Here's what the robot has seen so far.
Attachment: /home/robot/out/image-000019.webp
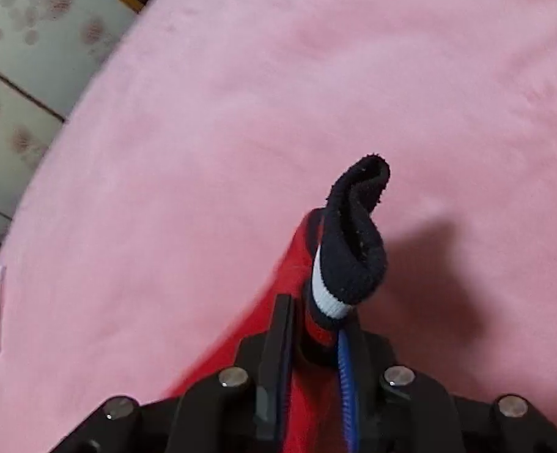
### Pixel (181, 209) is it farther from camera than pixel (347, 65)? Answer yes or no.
Yes

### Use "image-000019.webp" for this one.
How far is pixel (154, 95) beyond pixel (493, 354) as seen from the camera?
Approx. 39 cm

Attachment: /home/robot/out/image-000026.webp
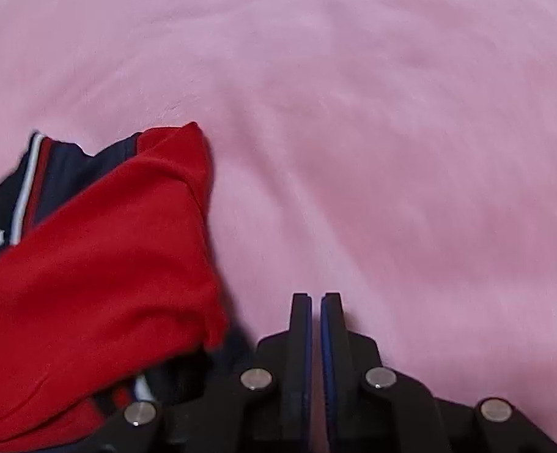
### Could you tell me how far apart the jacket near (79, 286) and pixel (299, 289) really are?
Approx. 11 cm

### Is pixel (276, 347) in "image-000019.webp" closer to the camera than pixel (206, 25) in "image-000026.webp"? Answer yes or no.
Yes

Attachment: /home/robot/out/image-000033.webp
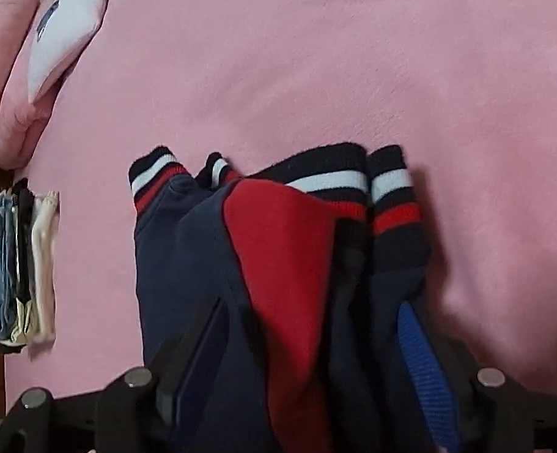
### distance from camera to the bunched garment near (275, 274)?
Approx. 12 cm

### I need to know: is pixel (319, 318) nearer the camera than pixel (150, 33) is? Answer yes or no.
Yes

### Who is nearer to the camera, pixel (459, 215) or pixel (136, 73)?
Pixel (459, 215)

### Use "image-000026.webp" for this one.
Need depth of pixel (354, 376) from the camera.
Approx. 8 cm

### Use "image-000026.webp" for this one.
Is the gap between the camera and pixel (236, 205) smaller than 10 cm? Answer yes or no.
No

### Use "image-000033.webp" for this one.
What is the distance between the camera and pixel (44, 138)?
Approx. 95 cm

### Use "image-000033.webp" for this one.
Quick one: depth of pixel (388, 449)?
Approx. 11 cm

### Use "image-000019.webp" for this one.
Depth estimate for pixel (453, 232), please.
Approx. 15 cm

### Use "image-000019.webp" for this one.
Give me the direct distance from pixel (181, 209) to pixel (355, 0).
Approx. 24 cm

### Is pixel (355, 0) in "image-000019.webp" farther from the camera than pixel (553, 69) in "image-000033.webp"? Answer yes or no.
Yes

